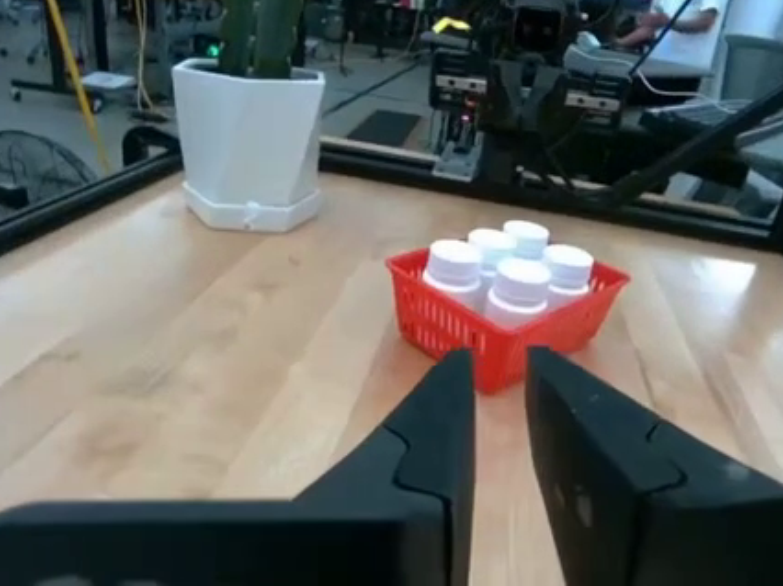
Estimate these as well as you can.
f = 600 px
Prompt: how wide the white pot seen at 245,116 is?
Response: Approx. 12.4 centimeters

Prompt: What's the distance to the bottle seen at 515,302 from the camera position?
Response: Approx. 38.1 centimeters

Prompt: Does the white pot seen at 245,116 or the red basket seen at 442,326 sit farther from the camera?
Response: The white pot

